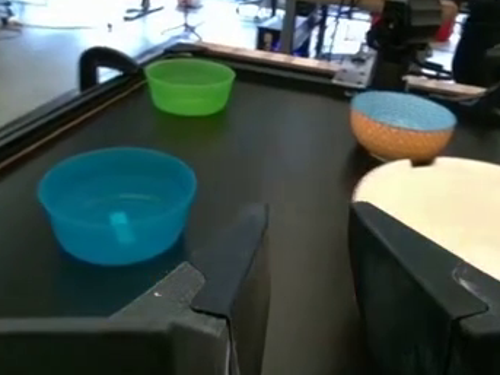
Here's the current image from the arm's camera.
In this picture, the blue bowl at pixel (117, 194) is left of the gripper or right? left
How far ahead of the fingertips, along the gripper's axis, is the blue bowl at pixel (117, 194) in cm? 28.0 centimetres
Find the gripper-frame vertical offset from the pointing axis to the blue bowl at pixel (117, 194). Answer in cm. 12.9 centimetres down
